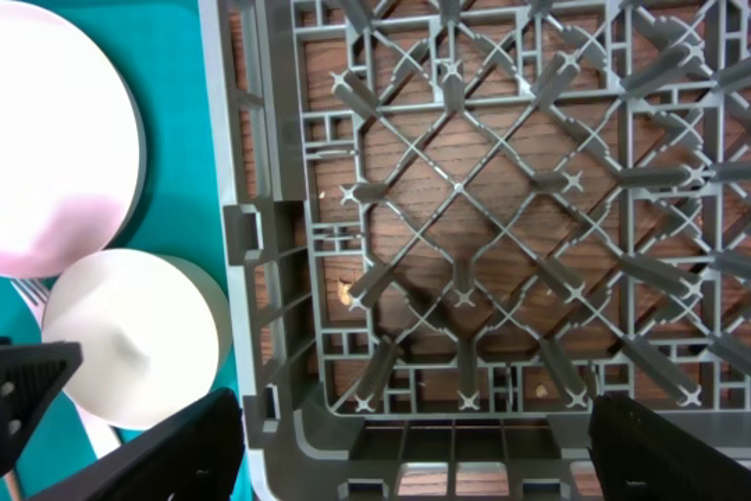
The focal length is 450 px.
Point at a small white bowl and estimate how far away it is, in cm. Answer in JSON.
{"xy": [136, 305], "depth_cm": 30.0}
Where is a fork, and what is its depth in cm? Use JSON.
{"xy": [32, 290], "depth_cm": 33.4}
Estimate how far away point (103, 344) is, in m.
0.305
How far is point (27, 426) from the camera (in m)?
0.237
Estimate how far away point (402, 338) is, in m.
0.303
